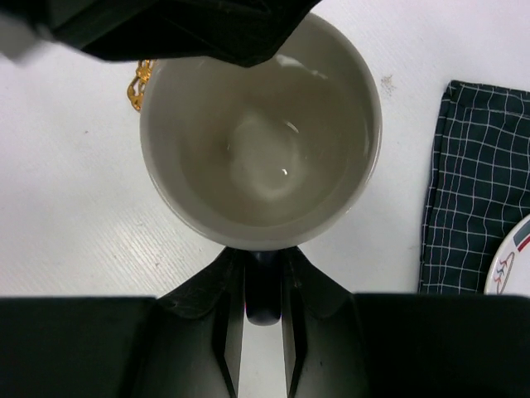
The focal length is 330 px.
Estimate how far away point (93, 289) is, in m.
0.28
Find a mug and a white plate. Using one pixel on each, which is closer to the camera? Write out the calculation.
Mug: pixel (260, 153), depth ≈ 16.2 cm
White plate: pixel (508, 275), depth ≈ 29.2 cm
Depths: 16.2 < 29.2
Closer: mug
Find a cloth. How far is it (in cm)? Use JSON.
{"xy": [477, 201], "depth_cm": 29.6}
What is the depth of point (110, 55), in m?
0.07
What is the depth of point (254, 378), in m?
0.28
